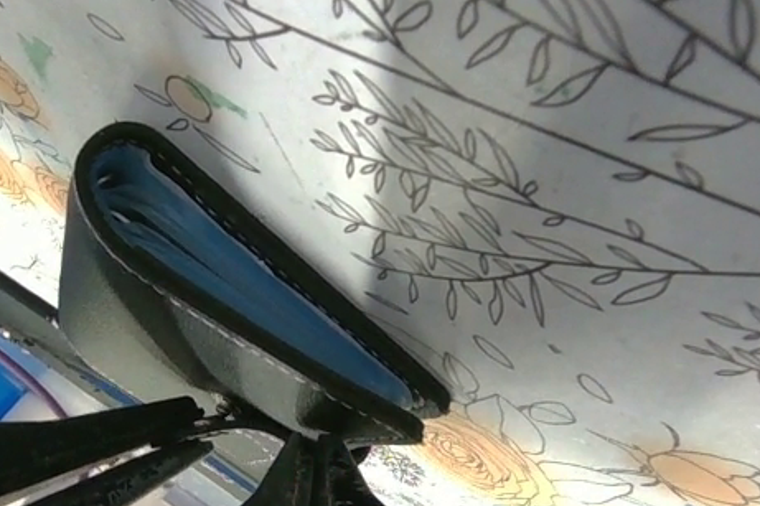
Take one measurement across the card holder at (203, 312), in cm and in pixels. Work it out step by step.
Physical span ≈ 6.6 cm
Opposite edges: (68, 200), (352, 445)
Span in pixels = √((352 − 68)² + (445 − 200)²) = 375 px
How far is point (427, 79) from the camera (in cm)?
7.1
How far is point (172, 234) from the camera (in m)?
0.113
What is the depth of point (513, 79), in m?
0.064
